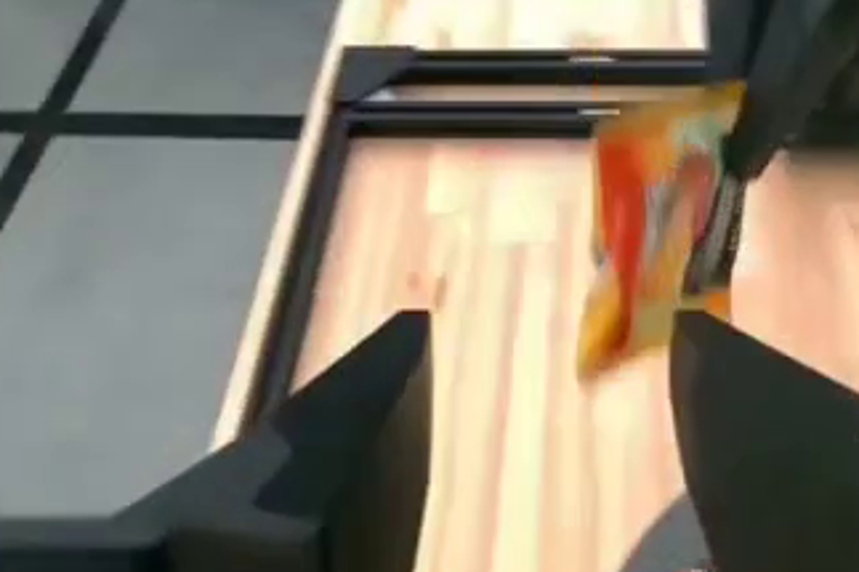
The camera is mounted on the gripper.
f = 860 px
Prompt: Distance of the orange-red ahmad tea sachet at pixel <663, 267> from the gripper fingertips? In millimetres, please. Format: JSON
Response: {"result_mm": 91}

